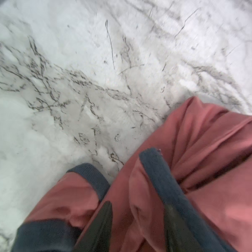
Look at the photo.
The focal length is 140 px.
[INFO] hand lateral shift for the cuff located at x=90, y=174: Left by 0.041 m.
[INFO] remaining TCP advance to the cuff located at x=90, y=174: 0.039 m.
